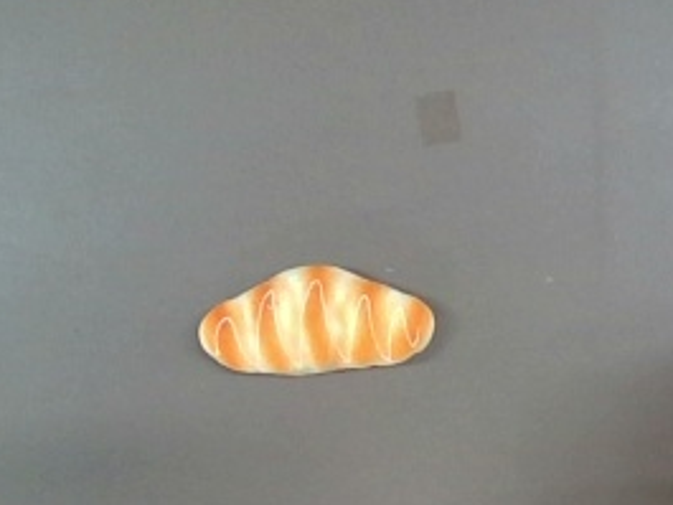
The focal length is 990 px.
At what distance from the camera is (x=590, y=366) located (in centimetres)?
58.0

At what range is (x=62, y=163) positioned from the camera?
0.622 m

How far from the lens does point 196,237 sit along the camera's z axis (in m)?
0.612

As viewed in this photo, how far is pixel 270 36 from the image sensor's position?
23.80 inches

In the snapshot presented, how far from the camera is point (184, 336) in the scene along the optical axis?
613mm

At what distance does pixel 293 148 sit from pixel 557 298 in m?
0.180

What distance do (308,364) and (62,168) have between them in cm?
18.6

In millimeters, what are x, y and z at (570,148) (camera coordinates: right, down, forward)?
(138, -61, 580)

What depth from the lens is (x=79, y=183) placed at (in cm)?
62.1

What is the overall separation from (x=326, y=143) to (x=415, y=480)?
0.210 metres

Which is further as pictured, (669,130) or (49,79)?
(49,79)

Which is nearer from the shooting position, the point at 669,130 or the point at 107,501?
the point at 669,130

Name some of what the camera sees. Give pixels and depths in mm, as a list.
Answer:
- roll (316, 326): 579 mm

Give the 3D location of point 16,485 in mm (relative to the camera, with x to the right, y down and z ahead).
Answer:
(-197, 146, 630)

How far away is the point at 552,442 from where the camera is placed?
58.4 cm

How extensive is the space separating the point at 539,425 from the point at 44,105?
349 mm

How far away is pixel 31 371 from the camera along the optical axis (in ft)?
2.058
